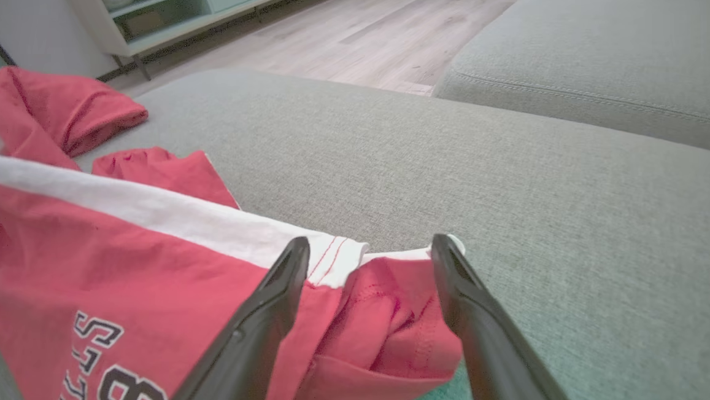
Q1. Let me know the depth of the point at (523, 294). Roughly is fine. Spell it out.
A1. fourteen centimetres

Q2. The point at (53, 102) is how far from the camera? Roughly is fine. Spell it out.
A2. thirty-four centimetres

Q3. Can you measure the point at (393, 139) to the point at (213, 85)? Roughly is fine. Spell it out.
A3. thirty-one centimetres

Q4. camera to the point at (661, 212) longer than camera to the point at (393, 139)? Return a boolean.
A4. false

